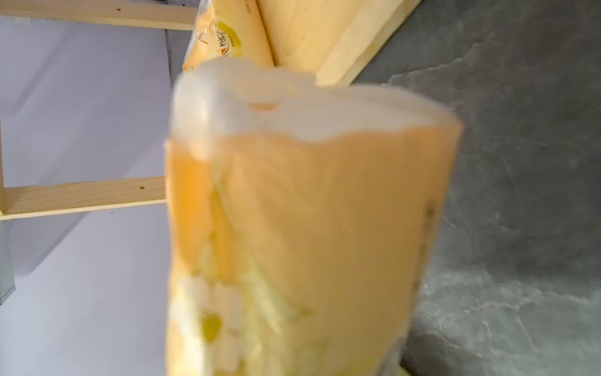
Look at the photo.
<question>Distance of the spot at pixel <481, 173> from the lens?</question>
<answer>Close to 169 millimetres.</answer>
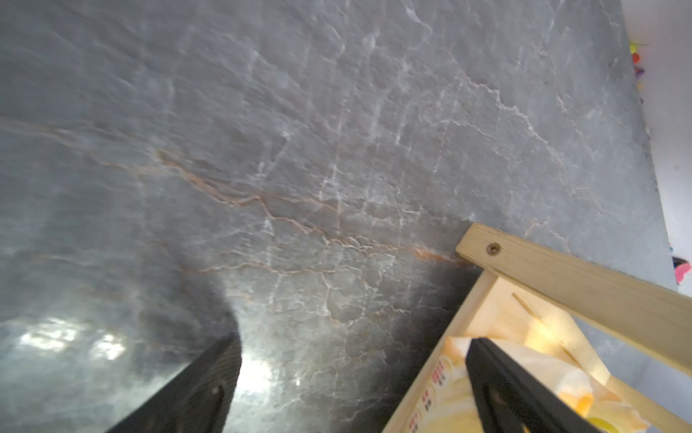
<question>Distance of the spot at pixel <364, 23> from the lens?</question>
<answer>Close to 90 millimetres.</answer>
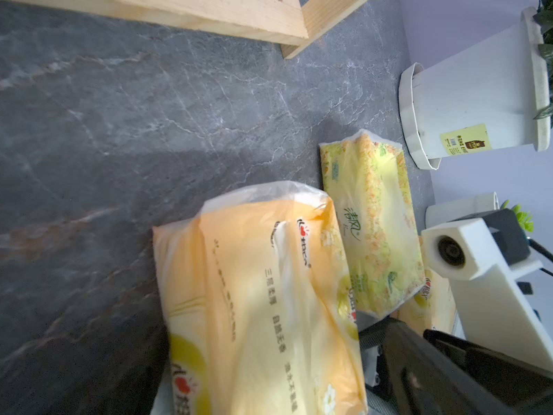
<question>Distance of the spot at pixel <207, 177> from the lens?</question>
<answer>Close to 125 millimetres.</answer>
